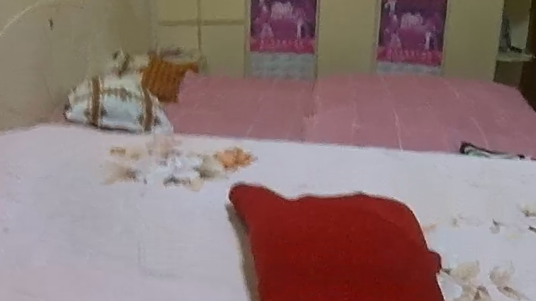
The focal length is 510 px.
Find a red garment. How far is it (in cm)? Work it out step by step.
Pixel: (345, 269)
Opposite edges: (256, 278), (426, 245)
Apparent size = √((426 - 256)² + (278 - 245)²) = 173 px
Actual size ≈ 18.0 cm
Depth = focal length · actual size / apparent size = 510 · 18.0 / 173 = 53.1 cm
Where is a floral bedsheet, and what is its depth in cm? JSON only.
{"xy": [16, 245], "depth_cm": 54.3}
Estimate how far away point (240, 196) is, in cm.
64.9
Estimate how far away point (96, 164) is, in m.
0.761
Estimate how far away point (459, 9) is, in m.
2.818
